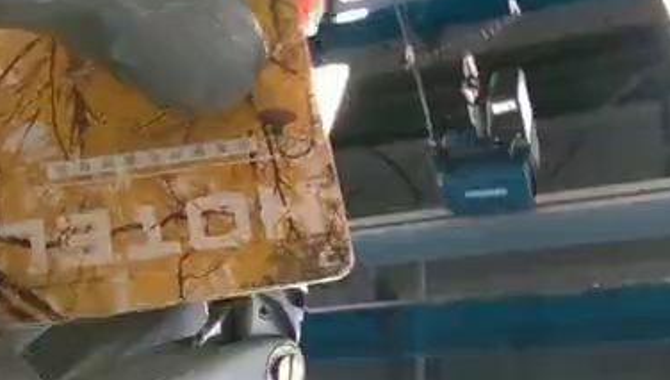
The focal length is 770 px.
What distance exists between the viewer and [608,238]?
2372 mm

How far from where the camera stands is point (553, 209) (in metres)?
2.372

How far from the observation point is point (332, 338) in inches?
93.81

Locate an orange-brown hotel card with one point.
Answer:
(148, 173)

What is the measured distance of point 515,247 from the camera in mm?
2416

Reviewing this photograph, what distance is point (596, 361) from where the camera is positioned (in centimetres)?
217.7

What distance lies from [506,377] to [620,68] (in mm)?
1728

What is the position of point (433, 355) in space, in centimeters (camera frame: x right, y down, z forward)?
(28.1, 48.8, 232.5)

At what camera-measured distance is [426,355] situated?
2330 mm

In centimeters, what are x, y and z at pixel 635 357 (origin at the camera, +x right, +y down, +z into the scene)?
(78.4, 44.4, 215.1)

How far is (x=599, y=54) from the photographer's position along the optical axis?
341.3 cm

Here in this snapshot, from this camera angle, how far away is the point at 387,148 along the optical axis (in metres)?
3.490
